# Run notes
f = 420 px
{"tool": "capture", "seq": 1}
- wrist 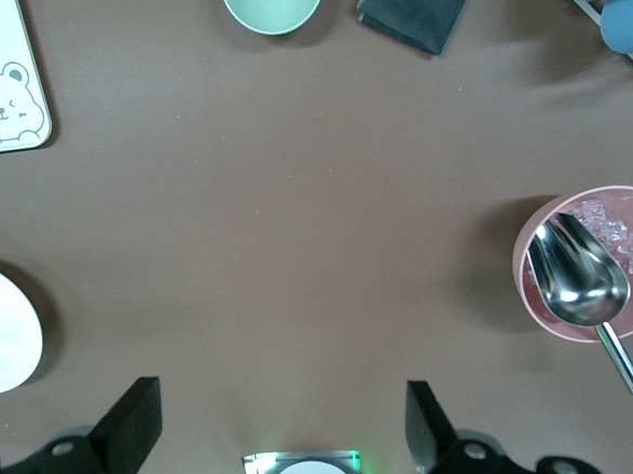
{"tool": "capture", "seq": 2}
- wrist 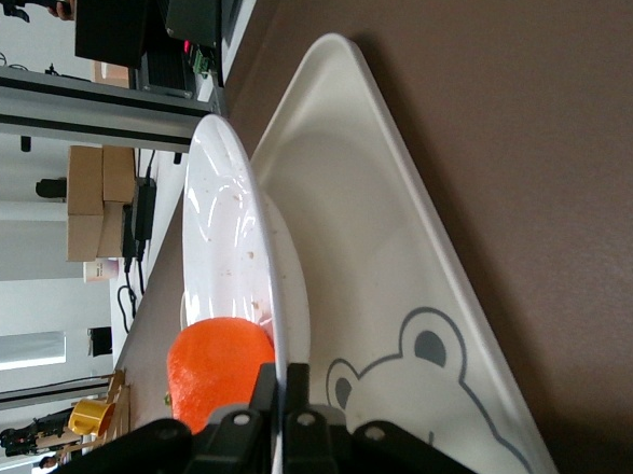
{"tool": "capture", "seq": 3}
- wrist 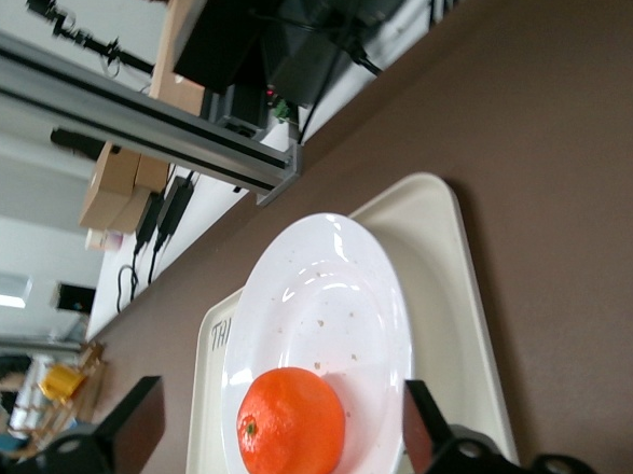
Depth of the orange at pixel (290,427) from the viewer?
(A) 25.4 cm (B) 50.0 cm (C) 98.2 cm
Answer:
(A)
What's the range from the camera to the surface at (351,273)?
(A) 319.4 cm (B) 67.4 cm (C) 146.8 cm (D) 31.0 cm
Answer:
(D)
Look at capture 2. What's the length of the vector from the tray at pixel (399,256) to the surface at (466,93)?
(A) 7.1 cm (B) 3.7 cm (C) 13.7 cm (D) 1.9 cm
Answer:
(A)
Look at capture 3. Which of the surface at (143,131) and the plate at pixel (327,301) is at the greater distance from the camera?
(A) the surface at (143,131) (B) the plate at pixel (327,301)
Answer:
(A)
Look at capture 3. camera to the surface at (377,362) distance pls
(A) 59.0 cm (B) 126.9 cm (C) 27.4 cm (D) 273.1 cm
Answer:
(C)
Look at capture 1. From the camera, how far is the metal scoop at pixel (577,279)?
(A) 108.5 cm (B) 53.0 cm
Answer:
(B)
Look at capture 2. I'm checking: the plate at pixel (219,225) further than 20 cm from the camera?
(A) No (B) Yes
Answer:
(B)
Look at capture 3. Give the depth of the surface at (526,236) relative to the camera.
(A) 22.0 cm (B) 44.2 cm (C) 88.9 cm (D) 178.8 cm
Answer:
(A)
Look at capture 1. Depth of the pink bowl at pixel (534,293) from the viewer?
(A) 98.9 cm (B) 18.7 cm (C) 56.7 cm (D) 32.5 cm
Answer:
(C)
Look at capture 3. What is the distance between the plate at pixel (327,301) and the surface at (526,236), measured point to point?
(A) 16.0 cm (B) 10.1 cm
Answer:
(A)
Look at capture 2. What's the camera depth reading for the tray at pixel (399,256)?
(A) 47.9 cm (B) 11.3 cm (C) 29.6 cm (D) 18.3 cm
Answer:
(D)
